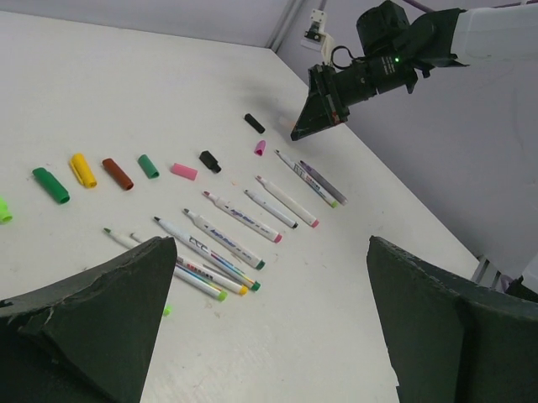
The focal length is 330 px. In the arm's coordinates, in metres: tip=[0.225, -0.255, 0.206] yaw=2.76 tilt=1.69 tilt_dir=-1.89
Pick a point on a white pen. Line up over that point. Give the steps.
White pen: at (292, 164)
Spot straight below the gripper: (160, 377)
Offset right in the image ≈ 0.124 m
Offset up in the image ≈ 0.349 m
Image right, in the arm's axes = (cos(yaw), sin(yaw)) = (cos(2.76), sin(2.76)) = (-0.928, 0.372)
Image up, in the arm's axes = (-sin(yaw), cos(yaw)) = (-0.372, -0.928)
Move = offset right × image right + offset up × image up = 0.124 × (-0.928, 0.372) + 0.349 × (-0.372, -0.928) = (-0.245, -0.278) m
Target = tip + move = (0.225, -0.255) + (-0.245, -0.278) = (-0.020, -0.533) m
Length of the move = √((-0.245)² + (-0.278)²) = 0.371 m
Lined up before the move (within 0.02 m)? 0.371 ≥ 0.02, so no
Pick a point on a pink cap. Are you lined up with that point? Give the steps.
Pink cap: at (180, 170)
Spot straight below the gripper: (160, 377)
Offset right in the image ≈ -0.040 m, after correcting for the viewing angle (in raw pixels, the point is right of the landing spot)
Offset up in the image ≈ 0.232 m
Image right, in the arm's axes = (cos(yaw), sin(yaw)) = (cos(2.76), sin(2.76)) = (-0.928, 0.372)
Image up, in the arm's axes = (-sin(yaw), cos(yaw)) = (-0.372, -0.928)
Move = offset right × image right + offset up × image up = -0.040 × (-0.928, 0.372) + 0.232 × (-0.372, -0.928) = (-0.049, -0.230) m
Target = tip + move = (0.225, -0.255) + (-0.049, -0.230) = (0.176, -0.485) m
Length of the move = √((-0.049)² + (-0.230)²) = 0.235 m
Lined up (within 0.02 m)? 0.235 ≥ 0.02, so no
